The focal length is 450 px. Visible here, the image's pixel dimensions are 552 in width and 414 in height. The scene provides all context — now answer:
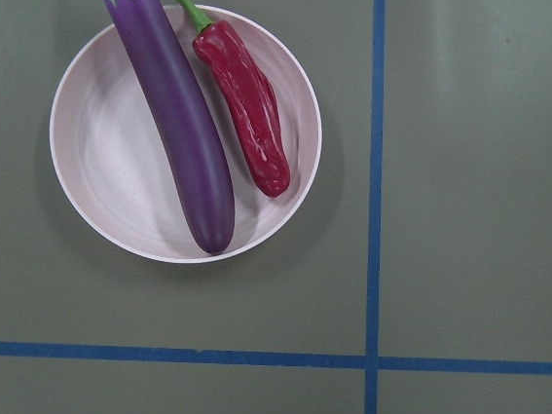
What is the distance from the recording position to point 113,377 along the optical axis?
335mm

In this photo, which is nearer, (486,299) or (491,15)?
(486,299)

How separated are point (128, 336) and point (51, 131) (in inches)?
6.30

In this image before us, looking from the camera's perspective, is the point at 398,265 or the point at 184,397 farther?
the point at 398,265

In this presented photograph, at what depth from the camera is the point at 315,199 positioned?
1.203 ft

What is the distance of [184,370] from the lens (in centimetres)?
34.0

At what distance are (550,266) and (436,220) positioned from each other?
105mm

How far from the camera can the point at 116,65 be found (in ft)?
1.17

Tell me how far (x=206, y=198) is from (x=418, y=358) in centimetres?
20.8

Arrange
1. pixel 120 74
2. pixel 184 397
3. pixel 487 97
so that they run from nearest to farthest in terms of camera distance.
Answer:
pixel 184 397
pixel 120 74
pixel 487 97

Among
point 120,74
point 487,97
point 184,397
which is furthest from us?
point 487,97

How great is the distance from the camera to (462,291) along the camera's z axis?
1.200ft

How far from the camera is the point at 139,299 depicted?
0.34 m

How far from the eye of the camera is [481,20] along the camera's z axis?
40.4 centimetres

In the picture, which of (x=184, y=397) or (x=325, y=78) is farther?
(x=325, y=78)

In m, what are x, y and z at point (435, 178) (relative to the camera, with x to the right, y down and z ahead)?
(0.134, -0.024, 0.378)

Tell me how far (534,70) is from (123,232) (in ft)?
1.24

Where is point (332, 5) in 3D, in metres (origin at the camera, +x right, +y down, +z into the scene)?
(0.049, -0.176, 0.394)

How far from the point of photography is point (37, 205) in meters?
0.35

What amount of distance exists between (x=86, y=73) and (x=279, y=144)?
156mm

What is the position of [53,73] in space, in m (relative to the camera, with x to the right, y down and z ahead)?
(-0.179, -0.107, 0.365)

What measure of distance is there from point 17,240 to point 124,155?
0.334ft

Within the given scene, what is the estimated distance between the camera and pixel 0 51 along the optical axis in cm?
36.4
